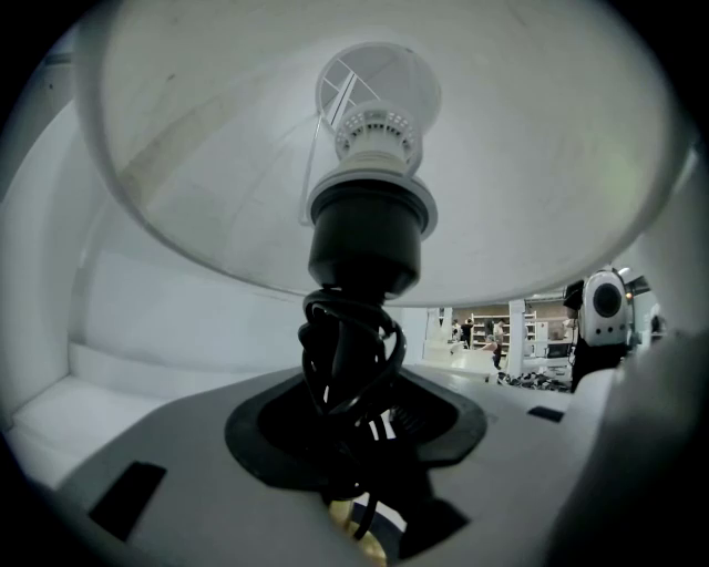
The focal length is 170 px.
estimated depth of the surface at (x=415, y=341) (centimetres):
105.2
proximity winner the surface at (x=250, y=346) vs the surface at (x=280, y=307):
surface at (x=250, y=346)
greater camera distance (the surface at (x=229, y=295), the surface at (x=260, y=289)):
surface at (x=260, y=289)
